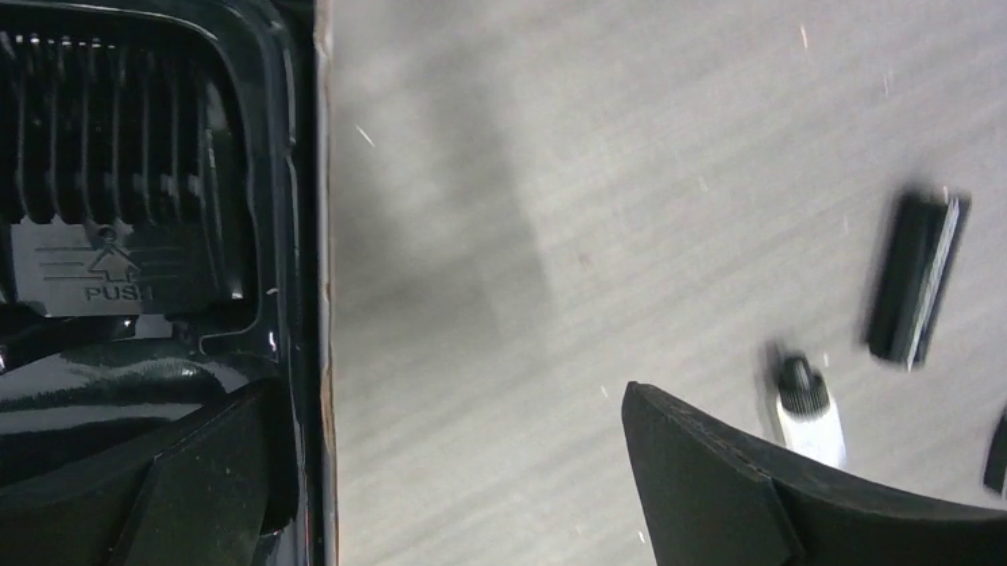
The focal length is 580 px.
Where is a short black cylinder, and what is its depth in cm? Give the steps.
Location: (914, 276)
Opposite edges: (887, 361), (936, 190)
Size in the image = sqrt((936 - 887)^2 + (361 - 190)^2) = 178 px
True size: about 6.6 cm
Distance = focal length * true size / size in the image = 580 * 6.6 / 178 = 21.5 cm
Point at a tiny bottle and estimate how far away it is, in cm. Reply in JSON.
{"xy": [809, 414], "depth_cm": 21.9}
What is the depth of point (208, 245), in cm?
13.3
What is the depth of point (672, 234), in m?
0.192
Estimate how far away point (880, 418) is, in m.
0.257
